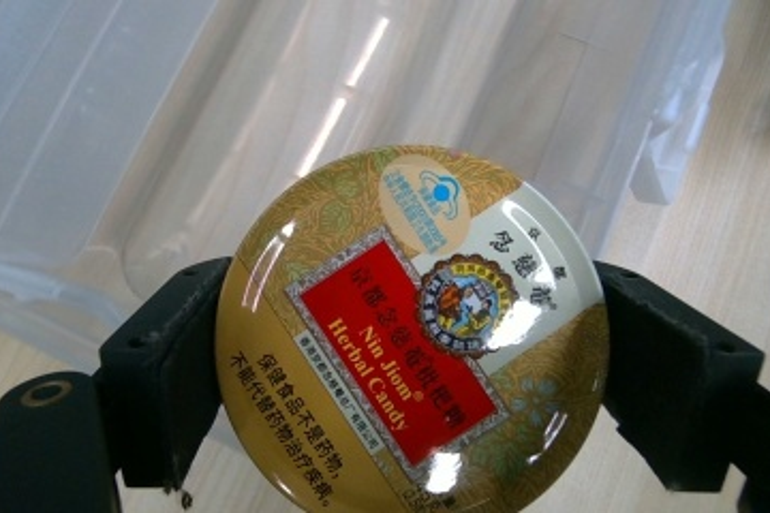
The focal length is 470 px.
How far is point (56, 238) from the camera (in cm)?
23.8
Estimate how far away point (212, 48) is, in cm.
25.2
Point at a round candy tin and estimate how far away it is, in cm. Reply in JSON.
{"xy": [413, 319], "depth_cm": 7.7}
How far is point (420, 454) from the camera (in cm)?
7.7
